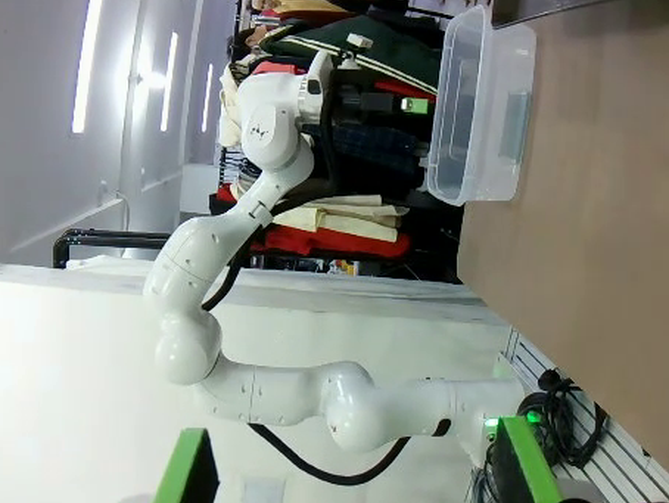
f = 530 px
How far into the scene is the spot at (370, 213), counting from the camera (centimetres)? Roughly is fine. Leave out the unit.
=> 213
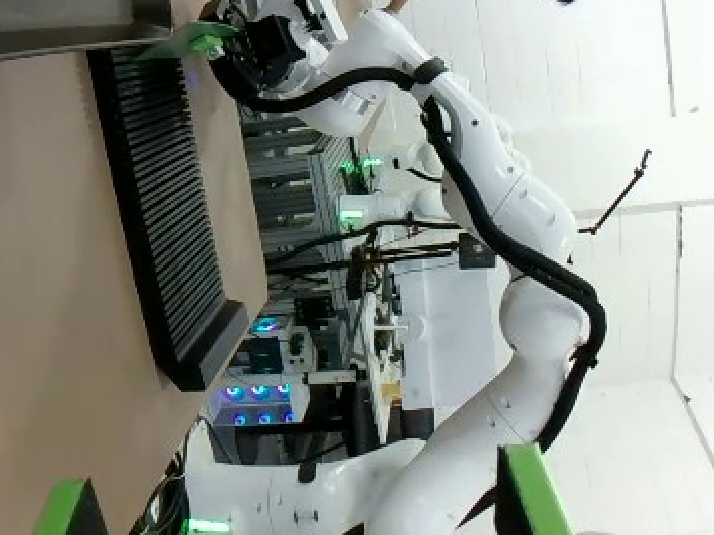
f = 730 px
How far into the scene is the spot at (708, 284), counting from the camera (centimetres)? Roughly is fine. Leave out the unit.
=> 446
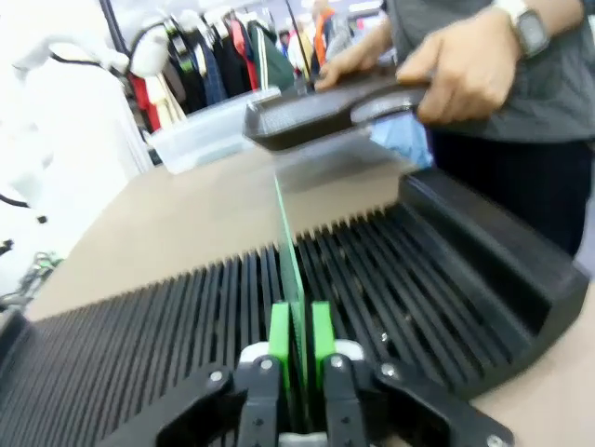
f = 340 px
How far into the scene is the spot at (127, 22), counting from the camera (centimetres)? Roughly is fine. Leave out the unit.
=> 367
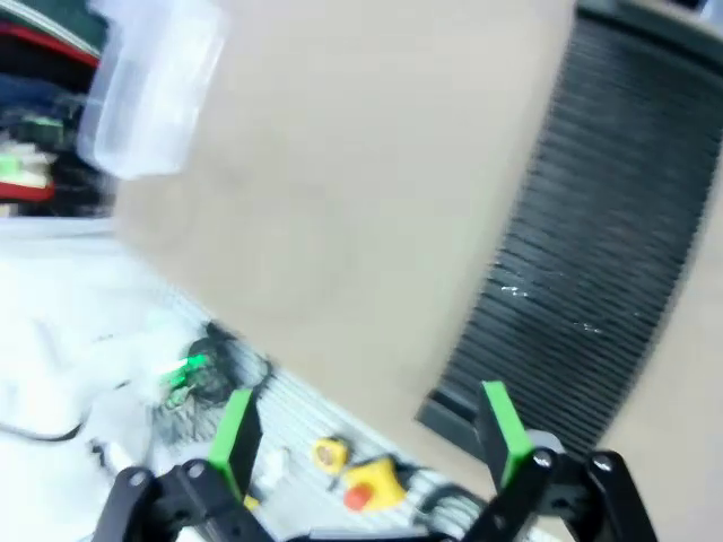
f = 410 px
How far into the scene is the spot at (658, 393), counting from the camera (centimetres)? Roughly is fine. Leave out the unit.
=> 30
